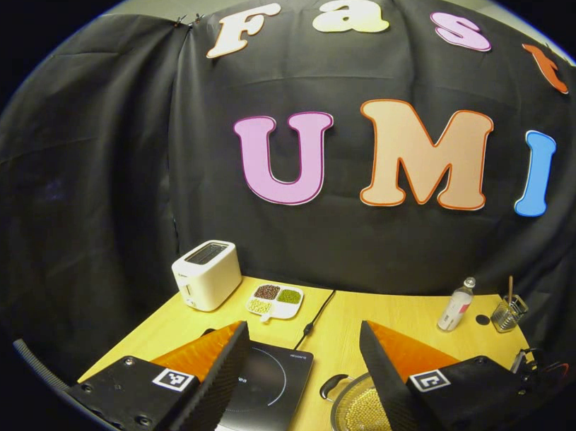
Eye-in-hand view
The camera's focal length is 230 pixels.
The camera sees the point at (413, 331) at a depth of 17.4 in.
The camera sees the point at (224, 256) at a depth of 24.8 in.
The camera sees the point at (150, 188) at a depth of 27.7 in.
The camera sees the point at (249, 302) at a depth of 24.1 in.
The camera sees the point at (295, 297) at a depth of 24.8 in.
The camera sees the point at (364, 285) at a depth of 25.7 in.
